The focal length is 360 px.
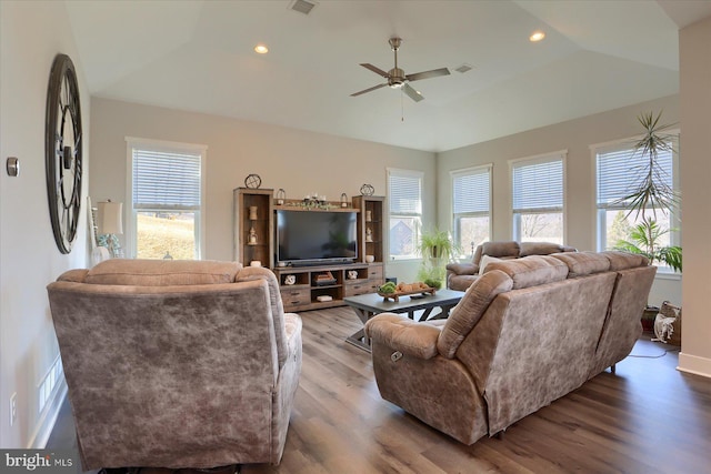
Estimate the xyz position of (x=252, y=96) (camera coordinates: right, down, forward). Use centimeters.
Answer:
(-150, -206, 531)

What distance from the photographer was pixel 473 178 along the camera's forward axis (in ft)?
23.7

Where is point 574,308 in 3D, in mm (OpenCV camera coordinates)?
(1346, 436, 2230)

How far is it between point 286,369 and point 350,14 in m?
3.67

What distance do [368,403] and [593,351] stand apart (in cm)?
168

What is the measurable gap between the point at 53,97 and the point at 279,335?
7.15 feet

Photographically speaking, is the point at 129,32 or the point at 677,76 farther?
the point at 677,76

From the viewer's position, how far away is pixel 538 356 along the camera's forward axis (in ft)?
7.01

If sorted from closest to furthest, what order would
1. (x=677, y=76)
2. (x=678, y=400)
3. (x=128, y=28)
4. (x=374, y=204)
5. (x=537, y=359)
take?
1. (x=537, y=359)
2. (x=678, y=400)
3. (x=128, y=28)
4. (x=677, y=76)
5. (x=374, y=204)

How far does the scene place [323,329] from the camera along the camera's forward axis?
181 inches

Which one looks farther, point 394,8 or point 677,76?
point 677,76

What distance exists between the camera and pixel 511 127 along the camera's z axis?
20.7 feet

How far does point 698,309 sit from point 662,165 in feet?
8.16

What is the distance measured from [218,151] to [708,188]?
563 cm

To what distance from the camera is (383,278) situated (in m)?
6.59

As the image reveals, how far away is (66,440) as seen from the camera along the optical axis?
7.00ft

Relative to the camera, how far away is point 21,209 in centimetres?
184

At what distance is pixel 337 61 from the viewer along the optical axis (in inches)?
192

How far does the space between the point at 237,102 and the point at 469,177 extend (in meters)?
4.55

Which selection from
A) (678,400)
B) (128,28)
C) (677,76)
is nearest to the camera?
(678,400)

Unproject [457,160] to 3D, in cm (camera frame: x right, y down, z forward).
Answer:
(210, -159, 752)

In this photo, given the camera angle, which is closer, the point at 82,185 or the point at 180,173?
the point at 82,185

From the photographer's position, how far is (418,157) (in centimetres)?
768
